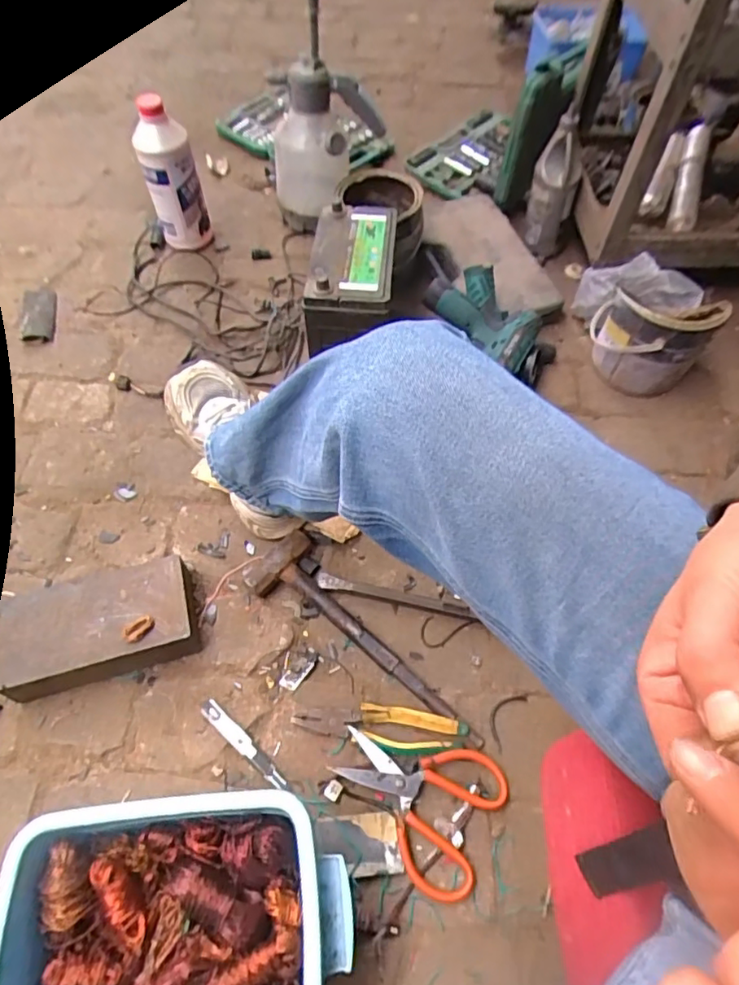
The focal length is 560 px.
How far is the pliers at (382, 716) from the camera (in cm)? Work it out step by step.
Edge pixels: (295, 713), (463, 746)
Physical size across the line of sight ≈ 20.0 cm
Size in the image = sqrt((463 - 295)^2 + (746 - 713)^2) = 171 px
Depth = focal length * physical size / size in the image = 560 * 20.0 / 171 = 65.5 cm
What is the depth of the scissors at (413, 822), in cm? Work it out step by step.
Edge pixels: (349, 729), (509, 792)
Physical size across the line of sight ≈ 19.2 cm
Size in the image = sqrt((509 - 349)^2 + (792 - 729)^2) = 172 px
Depth = focal length * physical size / size in the image = 560 * 19.2 / 172 = 62.5 cm
